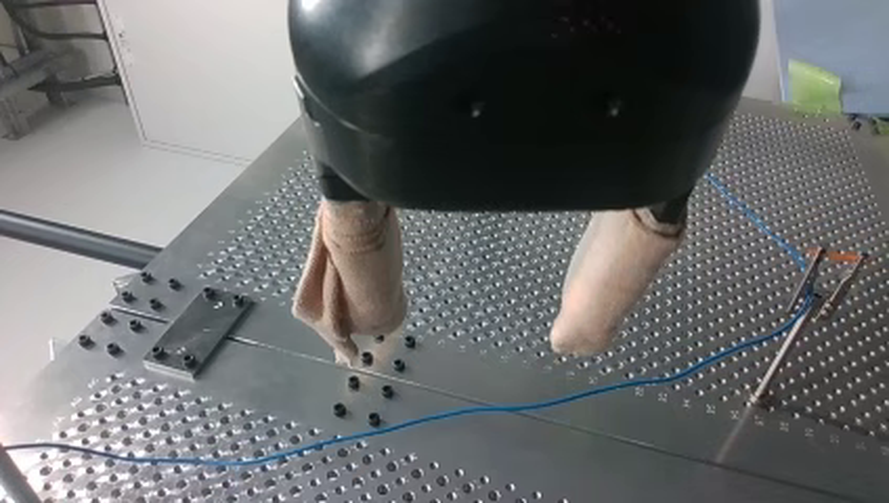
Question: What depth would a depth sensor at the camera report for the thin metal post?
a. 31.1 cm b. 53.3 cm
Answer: b.

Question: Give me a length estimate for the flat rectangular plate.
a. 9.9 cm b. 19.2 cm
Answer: a.

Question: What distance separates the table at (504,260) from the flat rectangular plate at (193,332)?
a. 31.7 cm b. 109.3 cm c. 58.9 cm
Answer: a.

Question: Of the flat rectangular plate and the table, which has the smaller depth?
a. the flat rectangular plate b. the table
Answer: a.

